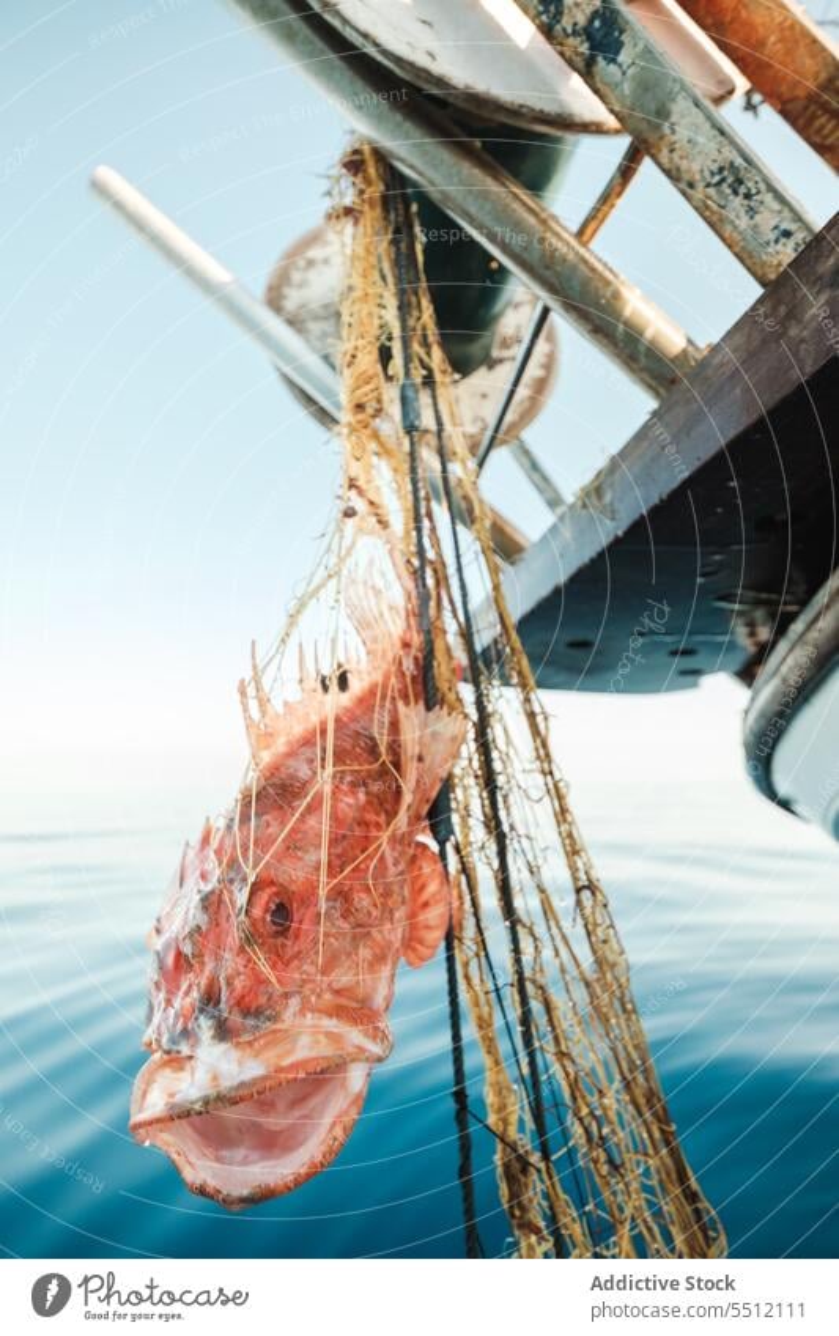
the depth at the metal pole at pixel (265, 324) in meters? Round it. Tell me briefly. I'd estimate 0.90 m.
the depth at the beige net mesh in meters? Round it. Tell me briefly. I'd estimate 0.56 m.
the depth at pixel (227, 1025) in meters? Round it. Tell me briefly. I'd estimate 0.42 m.
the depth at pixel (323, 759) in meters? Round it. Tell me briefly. I'd estimate 0.51 m.
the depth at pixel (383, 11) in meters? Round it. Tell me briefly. I'd estimate 0.57 m.
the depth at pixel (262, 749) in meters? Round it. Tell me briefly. I'd estimate 0.51 m.
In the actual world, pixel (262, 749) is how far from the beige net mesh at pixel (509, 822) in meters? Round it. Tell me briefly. About 0.16 m.
